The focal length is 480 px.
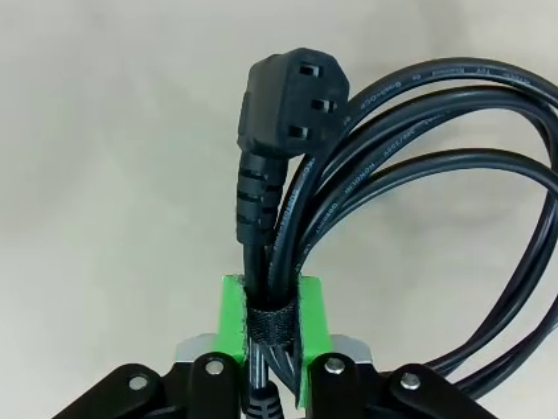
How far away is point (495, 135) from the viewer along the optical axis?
0.731ft

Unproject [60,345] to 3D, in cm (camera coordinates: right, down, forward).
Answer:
(-15.0, 9.6, 29.7)

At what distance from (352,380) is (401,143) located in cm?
6.9

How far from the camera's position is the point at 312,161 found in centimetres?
12.5

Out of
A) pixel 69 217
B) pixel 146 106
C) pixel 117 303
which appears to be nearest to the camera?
pixel 146 106

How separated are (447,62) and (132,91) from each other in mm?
149

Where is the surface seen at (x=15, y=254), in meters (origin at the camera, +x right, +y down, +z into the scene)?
(-0.163, 0.029, 0.262)

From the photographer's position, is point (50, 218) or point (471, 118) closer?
point (471, 118)

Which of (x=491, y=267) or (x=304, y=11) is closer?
(x=304, y=11)

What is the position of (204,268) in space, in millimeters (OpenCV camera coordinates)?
(-42, 33, 262)

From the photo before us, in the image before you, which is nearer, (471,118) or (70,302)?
(471,118)

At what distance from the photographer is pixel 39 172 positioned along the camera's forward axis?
23.6 cm

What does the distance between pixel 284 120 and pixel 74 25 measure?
14.9cm

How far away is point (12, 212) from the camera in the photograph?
24.8 centimetres

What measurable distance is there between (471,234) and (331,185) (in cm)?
14.9

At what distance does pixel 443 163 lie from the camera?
14.0 cm

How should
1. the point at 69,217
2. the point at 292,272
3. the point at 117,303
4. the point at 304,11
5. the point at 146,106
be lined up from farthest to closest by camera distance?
the point at 117,303 > the point at 69,217 > the point at 146,106 > the point at 304,11 > the point at 292,272

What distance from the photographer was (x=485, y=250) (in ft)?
0.833

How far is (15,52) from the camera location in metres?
0.205

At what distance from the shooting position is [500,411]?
32.4 centimetres

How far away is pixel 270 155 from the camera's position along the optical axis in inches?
4.64

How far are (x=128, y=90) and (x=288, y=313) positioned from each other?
138mm

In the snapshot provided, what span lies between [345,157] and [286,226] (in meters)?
0.026
